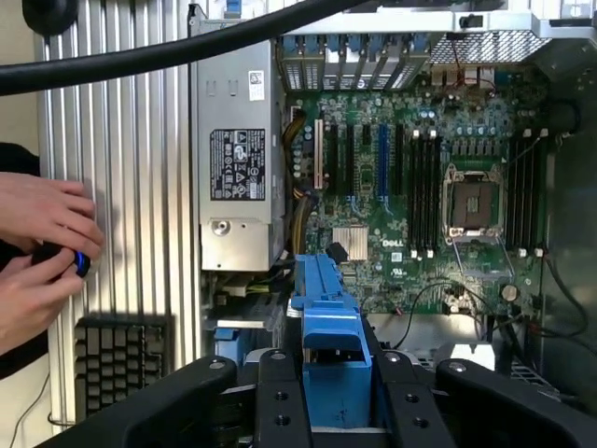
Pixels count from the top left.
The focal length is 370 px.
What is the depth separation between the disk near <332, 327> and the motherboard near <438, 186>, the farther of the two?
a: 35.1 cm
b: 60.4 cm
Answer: a
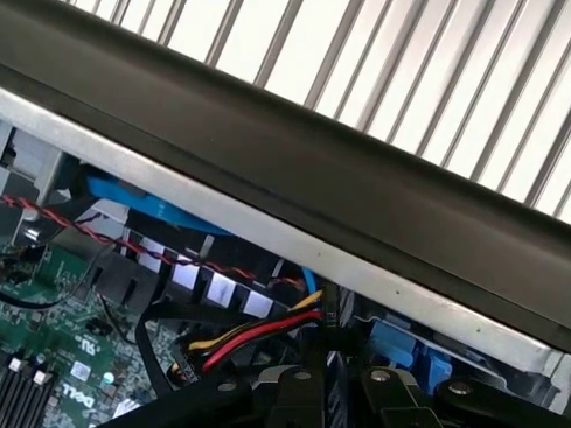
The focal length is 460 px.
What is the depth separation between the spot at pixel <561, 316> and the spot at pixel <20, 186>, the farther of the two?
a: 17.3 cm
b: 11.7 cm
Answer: b
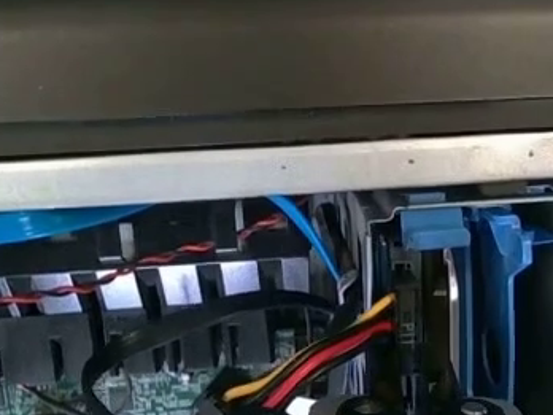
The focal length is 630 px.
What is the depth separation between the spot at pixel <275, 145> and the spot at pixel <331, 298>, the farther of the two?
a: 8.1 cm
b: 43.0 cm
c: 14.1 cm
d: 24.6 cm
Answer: a
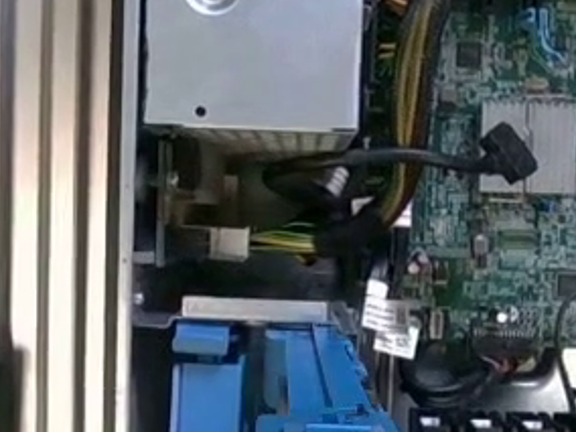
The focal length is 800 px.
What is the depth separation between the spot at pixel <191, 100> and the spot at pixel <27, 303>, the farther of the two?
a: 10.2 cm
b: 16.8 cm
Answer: b
